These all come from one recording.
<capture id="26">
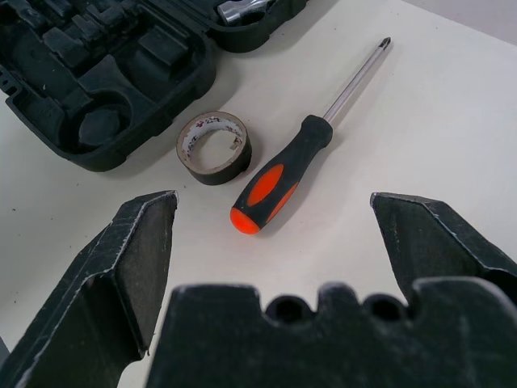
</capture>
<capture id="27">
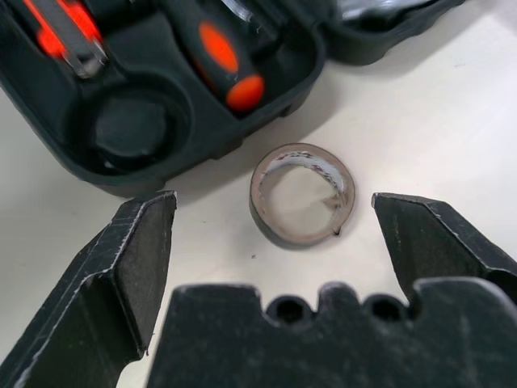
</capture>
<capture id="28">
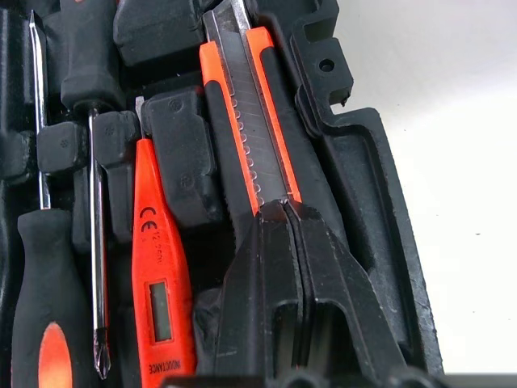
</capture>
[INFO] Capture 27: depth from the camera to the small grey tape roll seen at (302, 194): 153 mm
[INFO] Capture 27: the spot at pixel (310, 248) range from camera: 148 mm
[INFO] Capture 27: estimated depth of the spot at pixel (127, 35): 161 mm
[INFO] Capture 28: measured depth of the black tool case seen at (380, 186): 94 mm
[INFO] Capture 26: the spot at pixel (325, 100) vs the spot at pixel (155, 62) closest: the spot at pixel (325, 100)
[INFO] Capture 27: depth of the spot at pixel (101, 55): 161 mm
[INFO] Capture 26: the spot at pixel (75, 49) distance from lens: 268 mm
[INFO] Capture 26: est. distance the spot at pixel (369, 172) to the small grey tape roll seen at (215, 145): 106 mm
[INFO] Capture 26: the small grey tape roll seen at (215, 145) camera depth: 228 mm
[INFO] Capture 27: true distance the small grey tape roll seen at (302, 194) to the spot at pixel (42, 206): 123 mm
